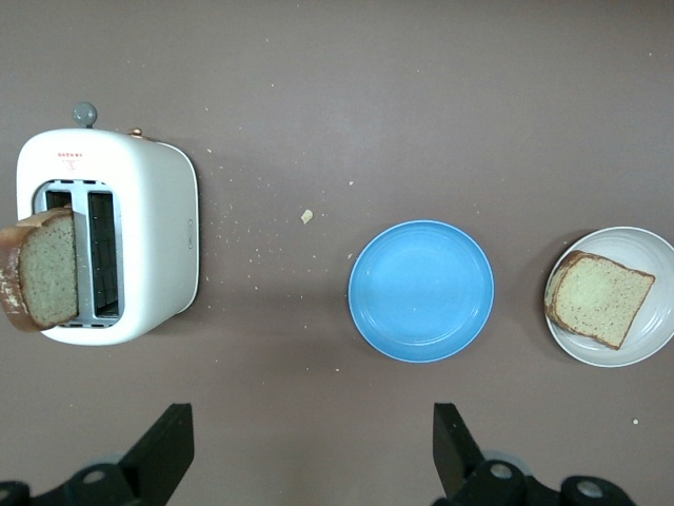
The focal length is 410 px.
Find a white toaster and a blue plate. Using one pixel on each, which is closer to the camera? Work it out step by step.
White toaster: at (127, 185), depth: about 40.0 cm
Blue plate: at (422, 278), depth: about 56.9 cm
Comparison: 40.0 < 56.9
Closer: white toaster
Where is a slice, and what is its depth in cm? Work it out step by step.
Position in the image: (38, 269)
Opposite edges: (35, 215), (40, 330)
Apparent span = sqrt((40 - 35)^2 + (330 - 215)^2) = 115 px
Physical span: about 10.5 cm
Depth = focal length * physical span / apparent span = 410 * 10.5 / 115 = 37.4 cm
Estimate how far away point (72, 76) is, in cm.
53.5
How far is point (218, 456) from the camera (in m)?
0.614
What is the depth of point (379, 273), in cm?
56.7
